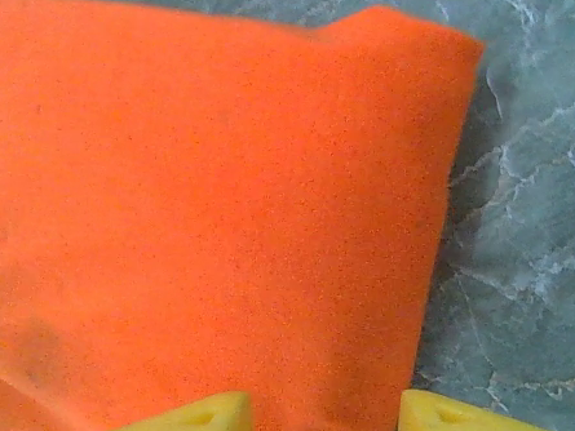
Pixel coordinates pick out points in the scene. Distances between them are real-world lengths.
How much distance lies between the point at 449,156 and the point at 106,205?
103 millimetres

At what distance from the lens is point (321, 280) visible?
126 millimetres

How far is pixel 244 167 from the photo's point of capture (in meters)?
0.135

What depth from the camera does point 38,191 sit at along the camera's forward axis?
0.573 feet

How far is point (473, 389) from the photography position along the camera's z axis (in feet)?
0.415

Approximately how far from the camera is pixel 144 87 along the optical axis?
0.150 metres

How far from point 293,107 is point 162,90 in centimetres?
4.3

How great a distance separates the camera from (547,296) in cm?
11.6

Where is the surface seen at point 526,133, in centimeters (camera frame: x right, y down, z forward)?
(5.7, -2.0, 11.7)

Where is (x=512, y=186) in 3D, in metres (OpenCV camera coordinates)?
(0.055, -0.007, 0.119)

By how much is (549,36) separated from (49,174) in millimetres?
153

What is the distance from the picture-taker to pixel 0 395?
0.661 feet

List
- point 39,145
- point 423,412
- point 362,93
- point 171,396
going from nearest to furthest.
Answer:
1. point 423,412
2. point 362,93
3. point 171,396
4. point 39,145

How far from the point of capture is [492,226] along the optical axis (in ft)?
0.401

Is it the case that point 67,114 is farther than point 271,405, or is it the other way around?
point 67,114

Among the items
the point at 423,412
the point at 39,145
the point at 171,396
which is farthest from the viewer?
the point at 39,145

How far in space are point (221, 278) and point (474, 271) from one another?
0.067m

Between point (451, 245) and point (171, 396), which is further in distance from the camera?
point (171, 396)

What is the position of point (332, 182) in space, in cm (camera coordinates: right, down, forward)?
(1.1, -0.8, 12.3)

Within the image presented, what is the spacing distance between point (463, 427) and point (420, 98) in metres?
0.074

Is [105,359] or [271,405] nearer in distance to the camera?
[271,405]

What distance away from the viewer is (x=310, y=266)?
12.7 cm

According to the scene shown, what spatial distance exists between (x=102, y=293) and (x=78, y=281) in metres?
0.011
